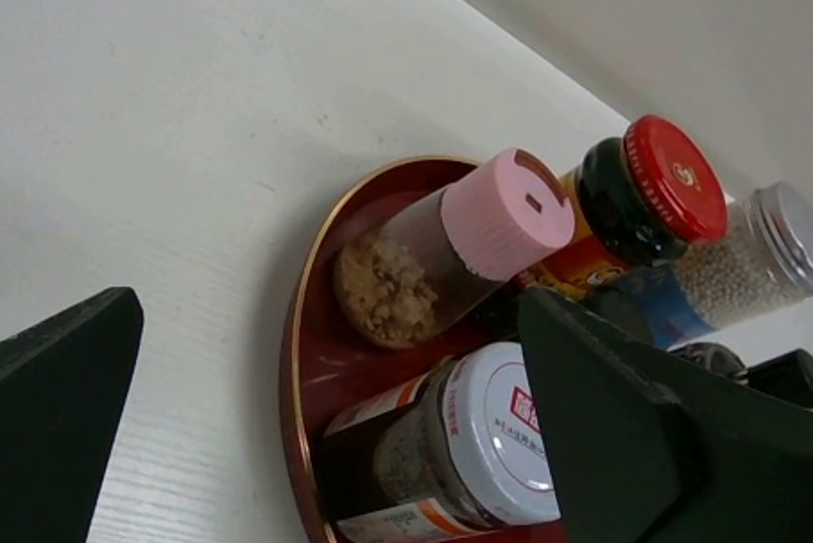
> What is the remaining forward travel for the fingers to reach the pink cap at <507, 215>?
Close to 3.7 inches.
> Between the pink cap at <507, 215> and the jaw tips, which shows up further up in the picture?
In the picture, the pink cap at <507, 215> appears further up.
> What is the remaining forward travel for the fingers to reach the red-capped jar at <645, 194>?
Close to 4.8 inches.
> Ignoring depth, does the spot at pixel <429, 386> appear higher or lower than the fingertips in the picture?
The spot at pixel <429, 386> is lower in the picture.
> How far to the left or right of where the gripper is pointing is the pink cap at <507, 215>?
Estimate: 2.6 inches right.
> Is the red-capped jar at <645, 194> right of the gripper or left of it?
Right, as far as I can tell.
